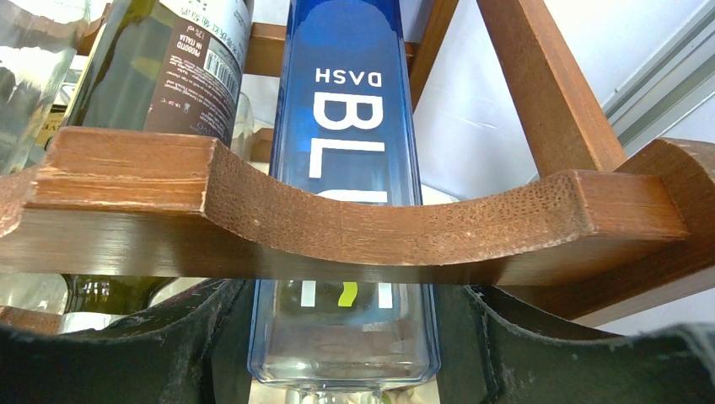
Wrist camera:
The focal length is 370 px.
- claw tip to the bottle at (159, 82) distance: 12 centimetres
